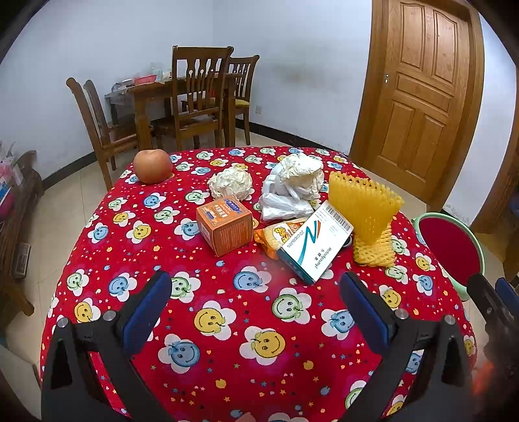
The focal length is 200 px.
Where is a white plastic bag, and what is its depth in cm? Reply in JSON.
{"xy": [292, 188], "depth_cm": 25.8}
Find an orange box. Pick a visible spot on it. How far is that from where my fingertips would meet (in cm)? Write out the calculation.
Where the fingertips would meet: pixel (256, 267), depth: about 13.1 cm
Orange box: pixel (224, 225), depth: about 19.8 cm
Forward = object depth - fingertip depth = 19.8 - 13.1 = 6.7 cm
Right of the fingertips: about -3.3 cm
Down from the fingertips: about -2.4 cm
Distance = sqrt(forward^2 + right^2 + down^2) = sqrt(6.7^2 + (-3.3)^2 + (-2.4)^2) = 7.8 cm
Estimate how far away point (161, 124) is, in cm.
115.7
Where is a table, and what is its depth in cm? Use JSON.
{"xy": [155, 91], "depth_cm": 86.9}
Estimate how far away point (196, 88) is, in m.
0.98
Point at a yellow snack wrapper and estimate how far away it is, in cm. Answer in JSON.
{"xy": [276, 235], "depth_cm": 22.2}
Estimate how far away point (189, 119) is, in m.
1.15
